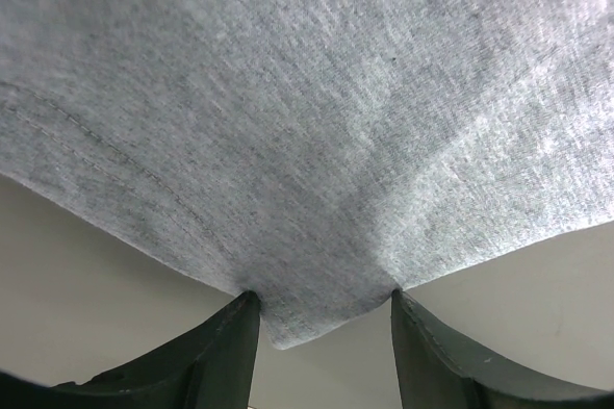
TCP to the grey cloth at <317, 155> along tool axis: 0.006 meters.
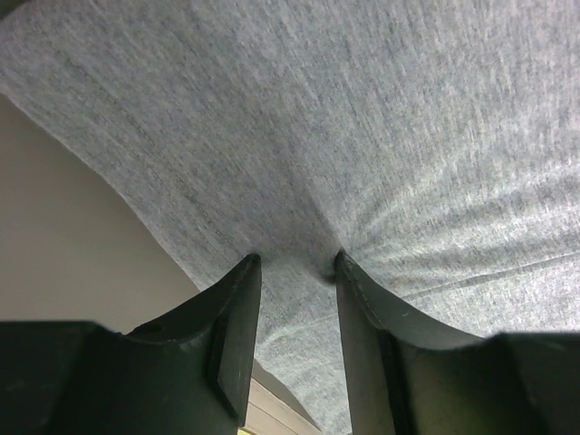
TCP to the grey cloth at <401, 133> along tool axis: 0.012 meters.
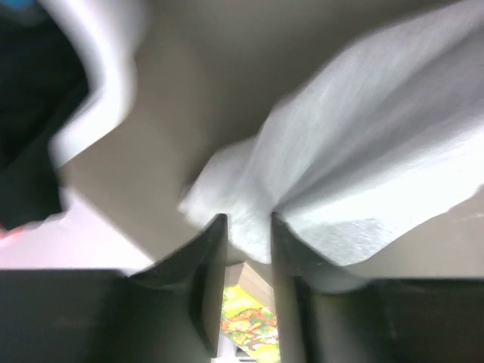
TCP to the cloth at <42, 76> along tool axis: 0.069 meters.
